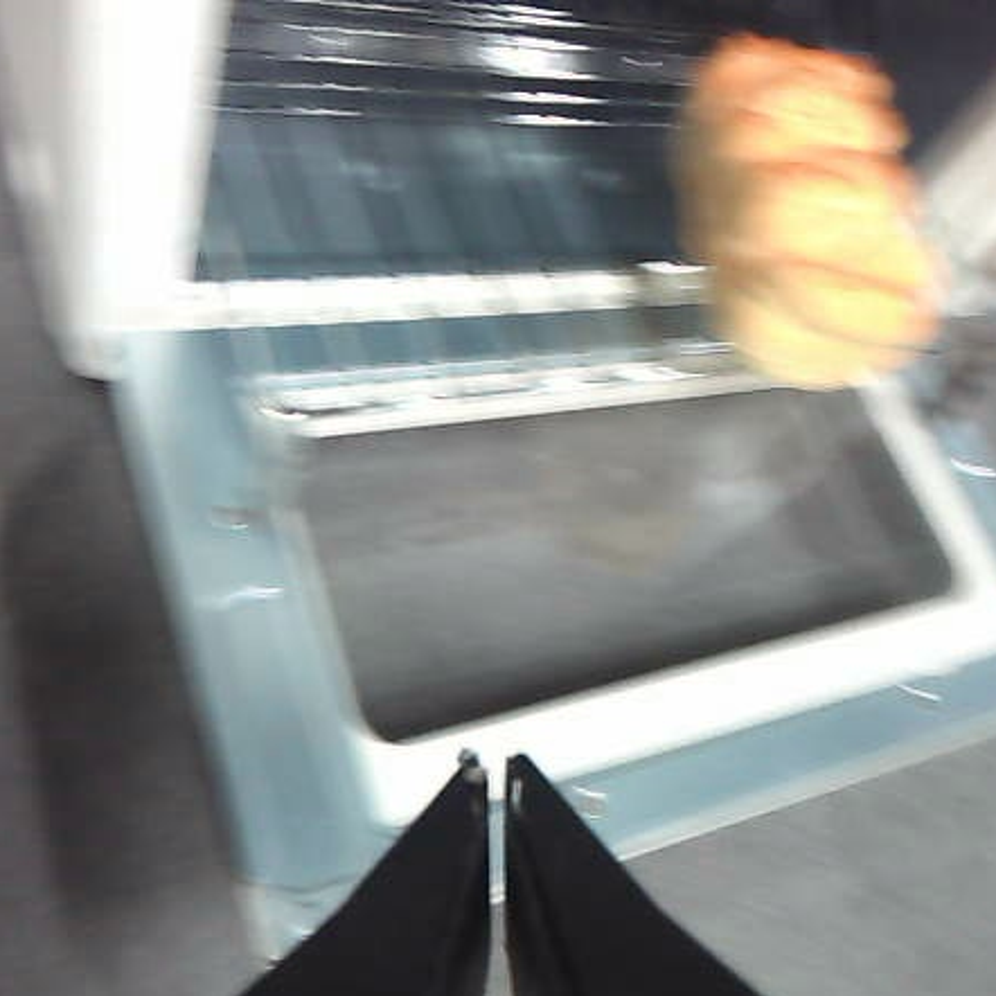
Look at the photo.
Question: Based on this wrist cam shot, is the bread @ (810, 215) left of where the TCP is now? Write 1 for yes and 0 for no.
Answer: 0

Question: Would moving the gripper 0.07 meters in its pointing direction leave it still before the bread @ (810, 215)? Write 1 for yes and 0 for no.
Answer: 1

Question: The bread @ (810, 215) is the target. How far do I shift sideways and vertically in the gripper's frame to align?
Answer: right: 0.085 meters; up: 0.057 meters

